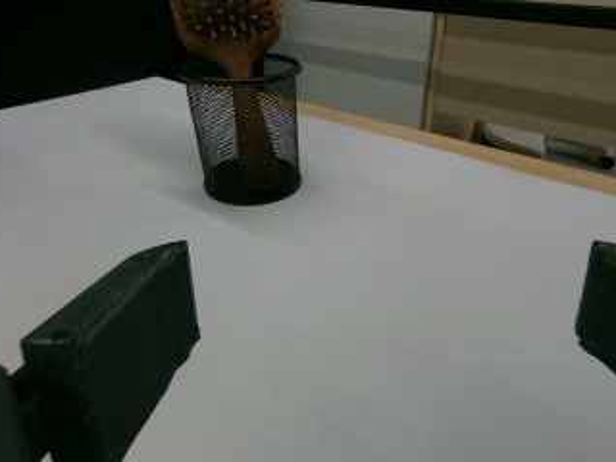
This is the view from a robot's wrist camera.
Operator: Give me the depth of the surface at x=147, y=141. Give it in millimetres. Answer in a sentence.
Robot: Seen from the camera, the surface at x=147, y=141 lies at a depth of 456 millimetres.
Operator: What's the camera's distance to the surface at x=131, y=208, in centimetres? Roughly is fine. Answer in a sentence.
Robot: The estimated depth of the surface at x=131, y=208 from the camera is 34 centimetres.
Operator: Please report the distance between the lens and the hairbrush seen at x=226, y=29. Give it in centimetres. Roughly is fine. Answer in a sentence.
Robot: Measured from the camera, the hairbrush seen at x=226, y=29 is 32 centimetres away.
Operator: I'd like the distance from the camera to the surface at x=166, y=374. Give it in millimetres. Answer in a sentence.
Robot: The distance from the camera to the surface at x=166, y=374 is 79 millimetres.
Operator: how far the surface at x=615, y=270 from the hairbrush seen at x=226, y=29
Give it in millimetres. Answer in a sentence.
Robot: The 3D distance between the surface at x=615, y=270 and the hairbrush seen at x=226, y=29 comes to 317 millimetres.
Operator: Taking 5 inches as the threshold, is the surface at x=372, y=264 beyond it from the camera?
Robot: yes
